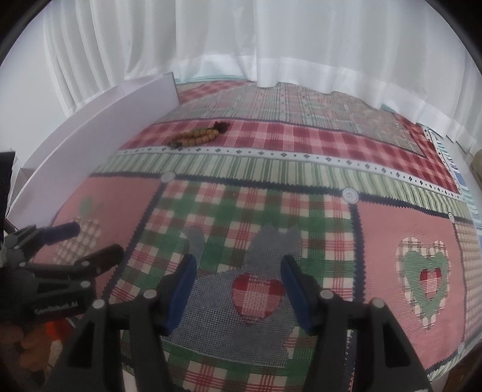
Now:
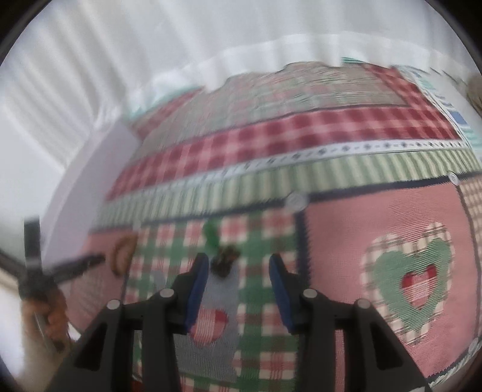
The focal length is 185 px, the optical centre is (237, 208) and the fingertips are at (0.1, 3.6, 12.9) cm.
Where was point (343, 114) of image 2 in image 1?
[380, 146]
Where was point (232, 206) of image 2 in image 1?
[293, 184]
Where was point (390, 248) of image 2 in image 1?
[413, 248]
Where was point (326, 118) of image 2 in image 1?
[368, 144]
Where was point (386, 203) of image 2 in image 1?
[410, 216]
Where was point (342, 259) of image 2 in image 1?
[384, 247]
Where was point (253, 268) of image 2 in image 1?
[315, 242]
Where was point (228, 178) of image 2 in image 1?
[287, 161]
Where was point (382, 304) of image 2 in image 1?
[409, 290]
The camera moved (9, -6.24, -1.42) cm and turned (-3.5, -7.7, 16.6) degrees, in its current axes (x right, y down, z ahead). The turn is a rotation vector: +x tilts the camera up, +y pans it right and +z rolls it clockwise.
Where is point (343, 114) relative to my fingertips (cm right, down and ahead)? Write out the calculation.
Match in image 1: (380, 146)
Lens distortion: too large to triangulate
Estimated depth: about 22.7 cm
Right of the camera: about 16.6 cm
Down from the camera: about -14.7 cm
From the fingertips = (right, down, depth) - fingertips = (16.6, -14.7, 22.7) - (0.1, 3.6, 12.9) = (16.5, -18.3, 9.8) cm
Between the fingers? no
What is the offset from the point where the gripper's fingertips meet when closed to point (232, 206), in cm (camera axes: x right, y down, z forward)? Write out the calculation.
Match in image 1: (293, 184)
Lens distortion: small
With the camera's turn undone = (293, 184) rotated by (3.5, 7.7, -16.6) degrees = (310, 151)
Parallax in x = 310 - 232 = 78 px
Pixels from centre = 310 - 237 = 73 px
Depth = (focal length * move right - pixels from centre * move ahead) / parallax = (185 * 9 - 73 * (-1.42)) / 78 = (1665 - (-103.66)) / 78 = 1768.66 / 78 = 22.7 cm
Right of the camera = (x - centre x) * depth / focal length = (232 - 237) * 22.7 / 185 = -0.6 cm
Down from the camera = (y - centre y) * depth / focal length = (206 - 208) * 22.7 / 185 = -0.2 cm
From the fingertips = (right, down, depth) - fingertips = (-0.6, -0.2, 22.7) - (0.1, 3.6, 12.9) = (-0.7, -3.8, 9.8) cm
Between the fingers? no
